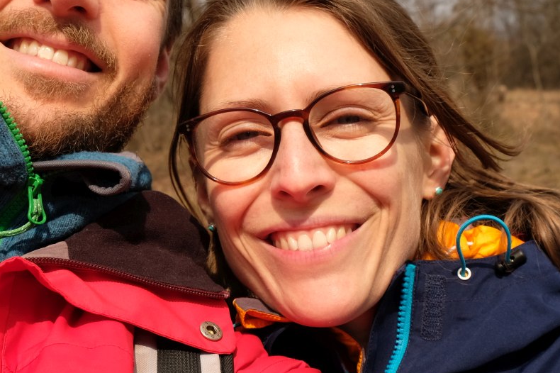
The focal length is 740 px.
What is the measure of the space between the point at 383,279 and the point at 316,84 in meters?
0.53

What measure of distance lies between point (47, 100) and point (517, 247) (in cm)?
125

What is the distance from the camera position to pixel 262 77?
195cm

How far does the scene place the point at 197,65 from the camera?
224 centimetres

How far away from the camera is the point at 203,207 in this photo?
7.28 ft

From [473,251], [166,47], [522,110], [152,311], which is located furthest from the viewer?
[522,110]

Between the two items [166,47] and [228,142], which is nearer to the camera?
[228,142]

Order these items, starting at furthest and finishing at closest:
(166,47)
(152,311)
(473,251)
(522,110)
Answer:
1. (522,110)
2. (166,47)
3. (473,251)
4. (152,311)

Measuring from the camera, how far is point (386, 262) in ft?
6.45

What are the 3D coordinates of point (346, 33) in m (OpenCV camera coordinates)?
(0.18, -0.42, 2.05)

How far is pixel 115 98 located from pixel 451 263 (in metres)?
0.99

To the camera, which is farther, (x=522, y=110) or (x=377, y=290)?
(x=522, y=110)

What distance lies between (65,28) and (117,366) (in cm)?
92

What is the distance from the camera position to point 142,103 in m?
2.20

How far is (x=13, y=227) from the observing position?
5.87 ft

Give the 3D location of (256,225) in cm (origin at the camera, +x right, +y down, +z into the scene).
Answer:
(-7, 10, 194)

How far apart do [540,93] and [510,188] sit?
2613 centimetres

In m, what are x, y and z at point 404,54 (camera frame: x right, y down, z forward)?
(0.34, -0.38, 2.12)

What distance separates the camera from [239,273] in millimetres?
2063

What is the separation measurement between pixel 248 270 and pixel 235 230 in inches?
4.4

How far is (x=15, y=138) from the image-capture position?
5.56ft

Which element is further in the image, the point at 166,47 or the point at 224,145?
the point at 166,47

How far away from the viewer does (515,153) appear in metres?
2.50
